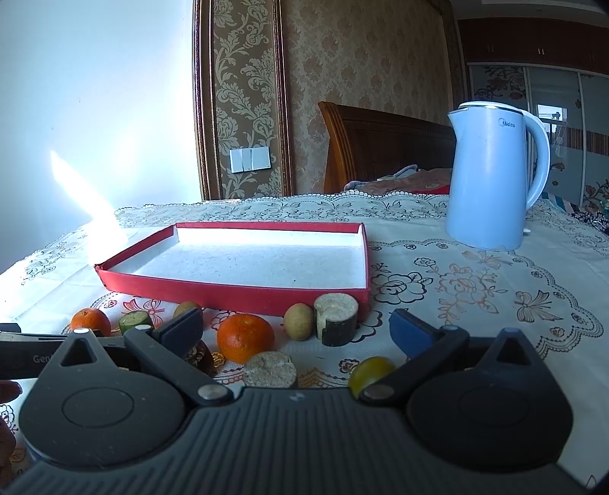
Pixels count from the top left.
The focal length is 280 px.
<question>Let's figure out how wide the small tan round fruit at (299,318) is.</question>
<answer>about 2.5 cm</answer>
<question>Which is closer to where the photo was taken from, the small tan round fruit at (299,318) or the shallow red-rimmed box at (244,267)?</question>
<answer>the small tan round fruit</answer>
